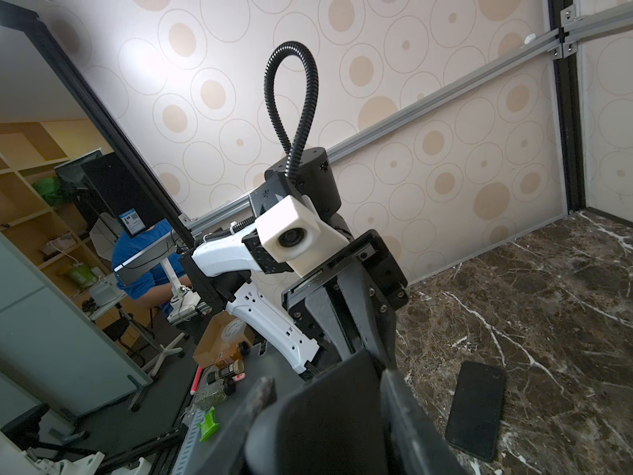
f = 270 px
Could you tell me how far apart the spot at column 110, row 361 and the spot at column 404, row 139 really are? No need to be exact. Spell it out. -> one hundred ten inches
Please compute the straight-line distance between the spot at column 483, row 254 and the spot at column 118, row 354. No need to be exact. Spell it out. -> one hundred eight inches
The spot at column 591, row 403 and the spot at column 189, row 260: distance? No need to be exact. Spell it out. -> twenty-seven inches
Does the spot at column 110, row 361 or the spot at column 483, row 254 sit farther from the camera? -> the spot at column 110, row 361
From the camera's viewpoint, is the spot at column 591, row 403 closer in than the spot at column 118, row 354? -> yes
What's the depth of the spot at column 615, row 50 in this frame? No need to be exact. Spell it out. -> twenty inches
